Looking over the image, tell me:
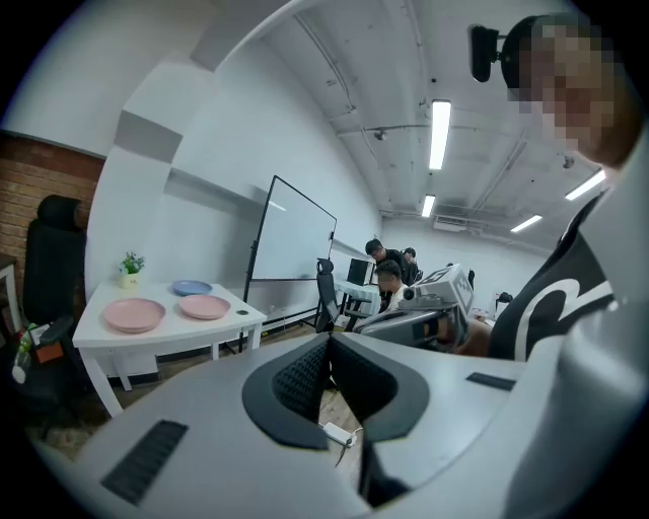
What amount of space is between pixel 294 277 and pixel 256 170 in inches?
44.15

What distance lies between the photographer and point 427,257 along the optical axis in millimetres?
4703

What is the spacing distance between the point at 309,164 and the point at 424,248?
476.0 centimetres

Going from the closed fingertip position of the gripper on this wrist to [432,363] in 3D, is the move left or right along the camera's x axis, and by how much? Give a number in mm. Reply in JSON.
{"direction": "right", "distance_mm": 40}

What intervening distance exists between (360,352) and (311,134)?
7.496ft

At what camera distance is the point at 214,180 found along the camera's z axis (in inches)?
35.21

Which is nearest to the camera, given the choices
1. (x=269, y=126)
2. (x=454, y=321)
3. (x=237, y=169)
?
(x=454, y=321)

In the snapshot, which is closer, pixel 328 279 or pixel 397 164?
pixel 328 279

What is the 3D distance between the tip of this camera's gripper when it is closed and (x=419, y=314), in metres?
0.107

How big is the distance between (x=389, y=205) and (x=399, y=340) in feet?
16.419

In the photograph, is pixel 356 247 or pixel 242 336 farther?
pixel 356 247

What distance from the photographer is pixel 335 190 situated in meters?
2.364

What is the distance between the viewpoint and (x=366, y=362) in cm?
6.6

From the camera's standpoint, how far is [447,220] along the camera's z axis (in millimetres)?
4100

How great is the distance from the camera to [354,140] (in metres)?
2.244

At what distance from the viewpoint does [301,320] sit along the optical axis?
2.372m

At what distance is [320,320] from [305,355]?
151.1 centimetres

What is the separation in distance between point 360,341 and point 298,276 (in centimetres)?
165.7

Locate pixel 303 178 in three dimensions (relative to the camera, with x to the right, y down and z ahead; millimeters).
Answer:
(-281, -958, 1705)

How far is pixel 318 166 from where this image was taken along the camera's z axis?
6.266 feet

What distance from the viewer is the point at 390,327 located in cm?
14.1

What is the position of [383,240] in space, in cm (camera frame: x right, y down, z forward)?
(206.9, -65.2, 538.2)

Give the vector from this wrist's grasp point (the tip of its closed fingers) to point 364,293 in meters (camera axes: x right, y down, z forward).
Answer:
(0.604, 0.520, 2.323)

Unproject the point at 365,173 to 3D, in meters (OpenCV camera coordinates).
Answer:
(0.876, -1.938, 3.182)

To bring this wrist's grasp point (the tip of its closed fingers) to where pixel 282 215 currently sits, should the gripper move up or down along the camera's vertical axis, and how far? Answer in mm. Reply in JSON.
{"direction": "up", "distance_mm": 450}

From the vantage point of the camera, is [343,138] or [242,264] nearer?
[242,264]

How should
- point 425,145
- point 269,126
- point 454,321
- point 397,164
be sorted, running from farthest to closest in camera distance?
1. point 397,164
2. point 425,145
3. point 269,126
4. point 454,321
